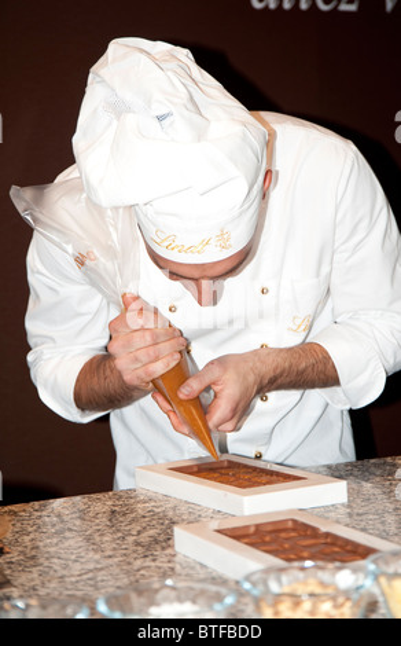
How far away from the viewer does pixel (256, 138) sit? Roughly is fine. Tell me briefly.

Around 1.7 metres.

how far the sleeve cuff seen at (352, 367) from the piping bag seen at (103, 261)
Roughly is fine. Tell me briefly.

That's roughly 0.4 metres.

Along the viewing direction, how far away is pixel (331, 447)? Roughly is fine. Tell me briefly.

Pixel (331, 447) sits about 2.1 metres away.

